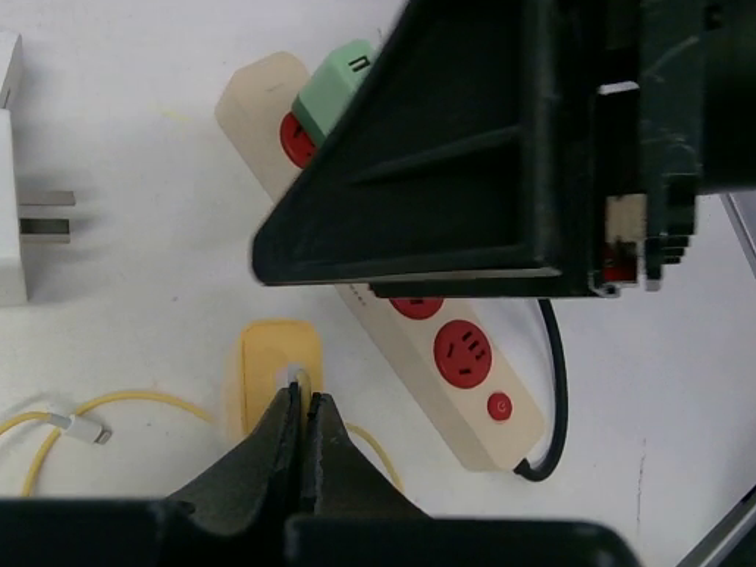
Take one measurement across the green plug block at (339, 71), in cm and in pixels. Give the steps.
True span: about 4.6 cm
Edge pixels: (305, 128), (359, 40)
Apparent span = sqrt((359 - 305)^2 + (128 - 40)^2) = 103 px
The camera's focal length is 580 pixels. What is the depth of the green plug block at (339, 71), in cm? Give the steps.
Depth = focal length * true span / apparent span = 580 * 4.6 / 103 = 25.9 cm
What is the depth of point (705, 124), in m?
0.117
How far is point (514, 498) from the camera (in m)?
0.338
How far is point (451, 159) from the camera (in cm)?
11.6
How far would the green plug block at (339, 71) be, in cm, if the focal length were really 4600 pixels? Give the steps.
Depth = focal length * true span / apparent span = 4600 * 4.6 / 103 = 205.4 cm
